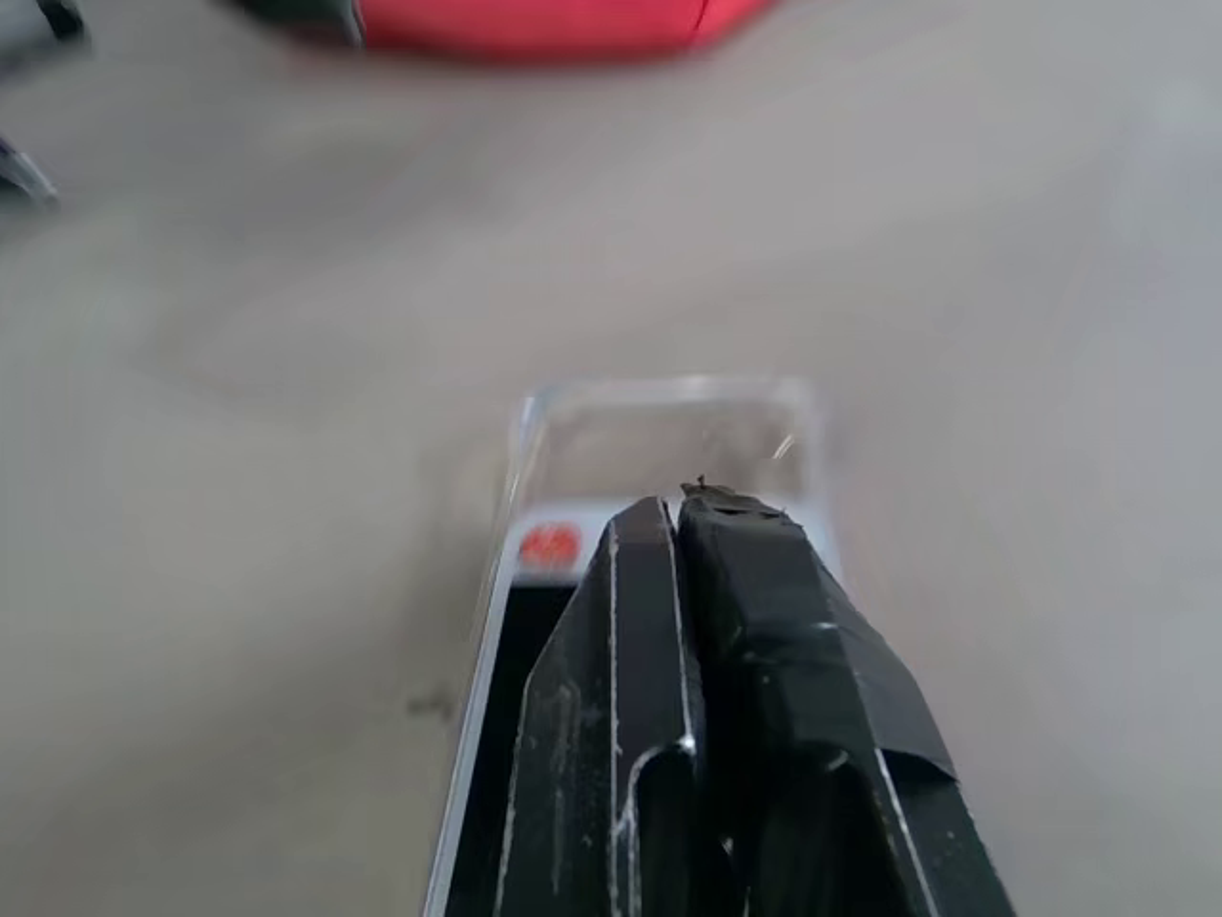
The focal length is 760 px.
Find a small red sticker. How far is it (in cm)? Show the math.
Position in the image: (548, 545)
Edges: (520, 546), (579, 546)
Apparent size = 579 - 520 = 59 px
True size ≈ 1.0 cm
Distance = focal length · true size / apparent size = 760 · 1.0 / 59 = 12.9 cm
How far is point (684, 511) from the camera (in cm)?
8.6
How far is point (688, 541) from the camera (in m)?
0.078
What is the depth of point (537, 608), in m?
0.117
